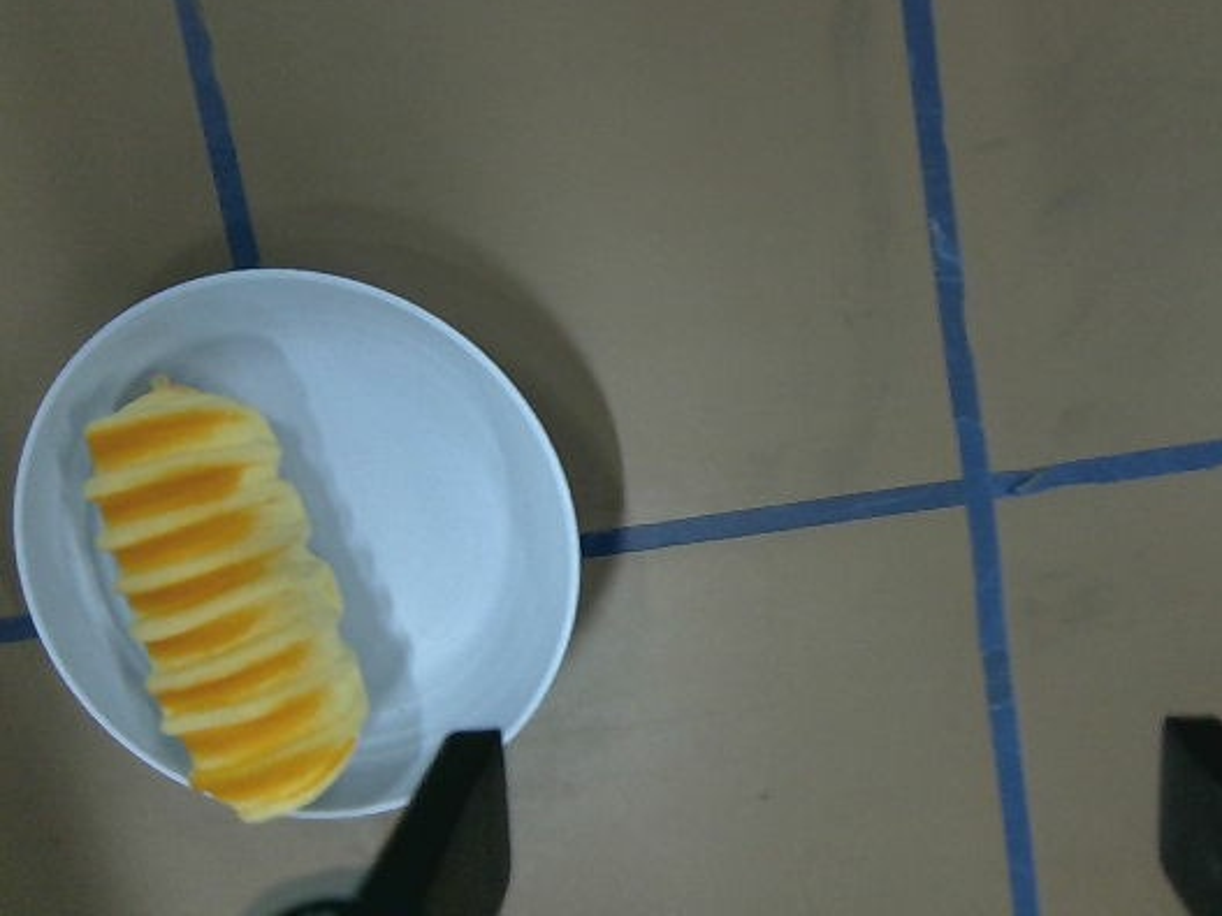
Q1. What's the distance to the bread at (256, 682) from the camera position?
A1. About 35.9 centimetres.

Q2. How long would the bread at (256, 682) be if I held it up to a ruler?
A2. About 15.3 centimetres.

